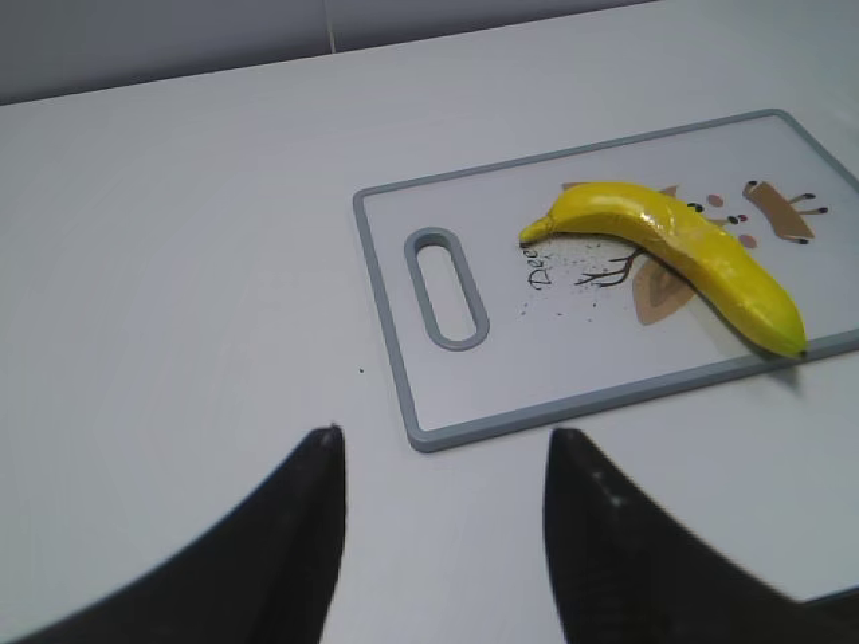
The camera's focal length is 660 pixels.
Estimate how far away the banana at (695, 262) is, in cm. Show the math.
Physical size ≈ 16.3 cm
Edge pixels: (555, 202), (794, 305)
Apparent size = √((794 − 555)² + (305 − 202)²) = 260 px
Depth = focal length × physical size ÷ apparent size = 660 × 16.3 ÷ 260 = 41.4 cm
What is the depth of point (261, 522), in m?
0.085
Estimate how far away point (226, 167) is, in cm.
55.6
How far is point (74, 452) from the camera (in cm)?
39.0
